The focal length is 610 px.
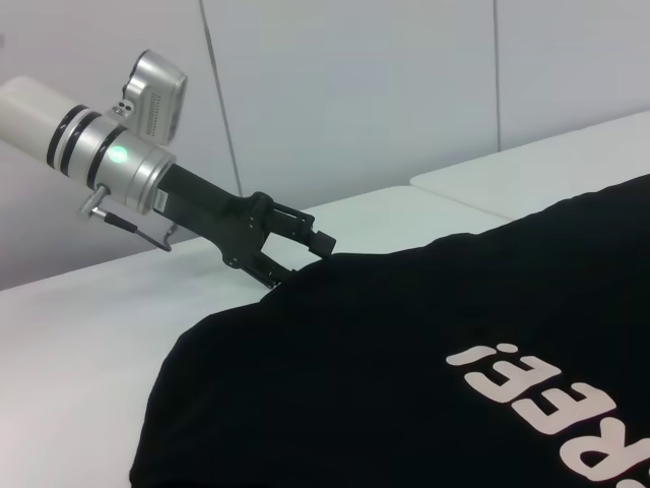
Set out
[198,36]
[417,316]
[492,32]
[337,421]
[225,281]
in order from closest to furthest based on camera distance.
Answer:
[337,421]
[417,316]
[225,281]
[198,36]
[492,32]

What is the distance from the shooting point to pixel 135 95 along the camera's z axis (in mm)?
524

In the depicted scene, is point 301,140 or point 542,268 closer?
point 542,268

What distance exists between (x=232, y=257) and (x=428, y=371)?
224 millimetres

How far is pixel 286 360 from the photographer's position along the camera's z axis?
0.433 m

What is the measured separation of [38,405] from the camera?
1.456 feet

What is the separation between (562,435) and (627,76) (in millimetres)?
812

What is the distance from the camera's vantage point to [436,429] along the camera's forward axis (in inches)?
13.69

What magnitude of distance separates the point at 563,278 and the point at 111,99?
1.775 ft

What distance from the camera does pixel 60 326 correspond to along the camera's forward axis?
55.9cm

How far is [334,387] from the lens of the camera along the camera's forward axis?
0.397 meters

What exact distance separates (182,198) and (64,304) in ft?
0.597

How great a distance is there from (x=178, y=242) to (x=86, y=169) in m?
0.290

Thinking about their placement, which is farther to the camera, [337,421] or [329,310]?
[329,310]

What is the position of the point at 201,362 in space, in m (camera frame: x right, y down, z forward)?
(-0.093, 0.085, 0.446)

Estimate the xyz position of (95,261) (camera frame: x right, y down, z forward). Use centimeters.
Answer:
(-29.3, 2.1, 77.2)

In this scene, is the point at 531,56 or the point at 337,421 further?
the point at 531,56

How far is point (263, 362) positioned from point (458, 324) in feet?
0.472

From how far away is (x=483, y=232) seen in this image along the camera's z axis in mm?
608

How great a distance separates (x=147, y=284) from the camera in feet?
2.048

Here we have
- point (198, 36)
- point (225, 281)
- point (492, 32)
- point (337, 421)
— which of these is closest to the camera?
point (337, 421)

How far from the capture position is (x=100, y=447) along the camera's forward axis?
38.7 centimetres

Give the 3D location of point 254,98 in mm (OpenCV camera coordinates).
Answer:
(-98, -187, 787)
